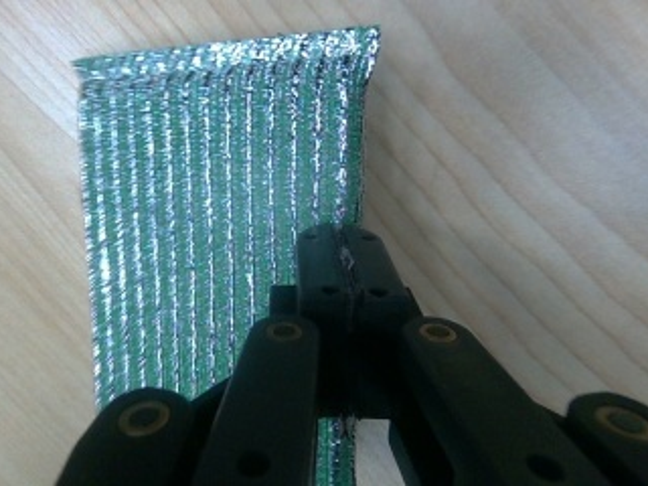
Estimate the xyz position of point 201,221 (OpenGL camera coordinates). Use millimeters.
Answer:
(-35, 6, -125)

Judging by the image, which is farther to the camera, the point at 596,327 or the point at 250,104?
the point at 596,327

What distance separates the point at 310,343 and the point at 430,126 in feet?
0.280

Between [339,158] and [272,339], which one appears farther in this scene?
[339,158]

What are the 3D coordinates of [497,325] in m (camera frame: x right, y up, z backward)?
(0.053, -0.025, -0.140)

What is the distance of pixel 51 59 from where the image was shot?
135mm

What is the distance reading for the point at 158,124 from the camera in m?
0.118

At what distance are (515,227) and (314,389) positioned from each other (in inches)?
3.82

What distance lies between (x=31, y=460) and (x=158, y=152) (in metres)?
0.135

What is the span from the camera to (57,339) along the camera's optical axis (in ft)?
0.499

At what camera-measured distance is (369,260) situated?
9.2 centimetres

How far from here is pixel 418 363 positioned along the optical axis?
0.221 feet

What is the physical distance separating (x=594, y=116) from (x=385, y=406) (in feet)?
0.337

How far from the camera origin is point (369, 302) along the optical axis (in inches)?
3.10

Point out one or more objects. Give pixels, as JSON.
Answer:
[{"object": "green metallic mesh sheet", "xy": [217, 203]}]

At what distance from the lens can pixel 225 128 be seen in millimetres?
117

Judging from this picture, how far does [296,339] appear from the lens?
72mm
